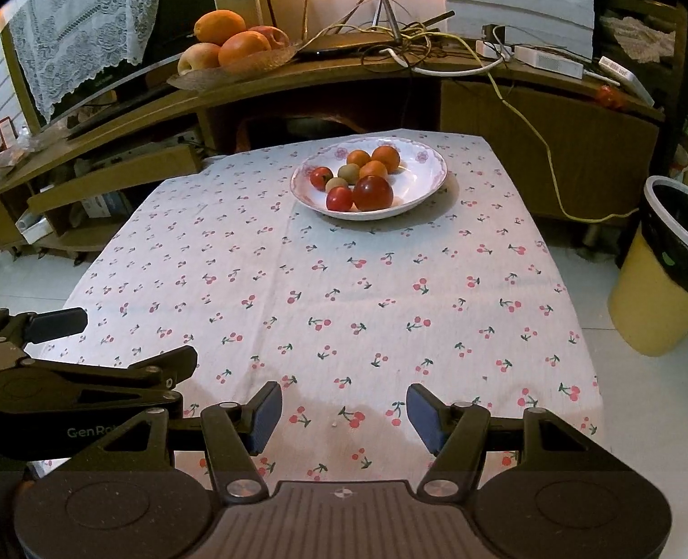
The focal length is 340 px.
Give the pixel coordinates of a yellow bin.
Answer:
[660, 272]

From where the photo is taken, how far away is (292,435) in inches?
8.03

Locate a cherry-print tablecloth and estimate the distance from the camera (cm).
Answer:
(343, 284), 29.3 cm

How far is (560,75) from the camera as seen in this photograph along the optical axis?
424 mm

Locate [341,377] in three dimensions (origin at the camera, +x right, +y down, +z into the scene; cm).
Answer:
(-0.1, 6.9, 23.1)

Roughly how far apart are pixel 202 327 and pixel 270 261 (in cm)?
9.6

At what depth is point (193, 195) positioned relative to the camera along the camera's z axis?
465 millimetres

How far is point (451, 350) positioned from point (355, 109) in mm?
474

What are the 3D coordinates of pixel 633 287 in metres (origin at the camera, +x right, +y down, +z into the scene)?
(0.530, 0.000, 0.447)

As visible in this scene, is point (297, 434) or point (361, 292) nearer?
point (297, 434)

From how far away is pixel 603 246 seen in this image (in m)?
0.62

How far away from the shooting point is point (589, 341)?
494mm

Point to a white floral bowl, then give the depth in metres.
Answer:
(421, 175), 0.381 metres

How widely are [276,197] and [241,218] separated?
0.05 m

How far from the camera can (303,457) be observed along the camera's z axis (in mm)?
191

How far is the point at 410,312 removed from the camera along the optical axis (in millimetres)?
260

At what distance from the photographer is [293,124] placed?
59.5 centimetres

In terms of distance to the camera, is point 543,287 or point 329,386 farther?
point 543,287

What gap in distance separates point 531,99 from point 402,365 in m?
0.46

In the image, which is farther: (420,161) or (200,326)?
(420,161)
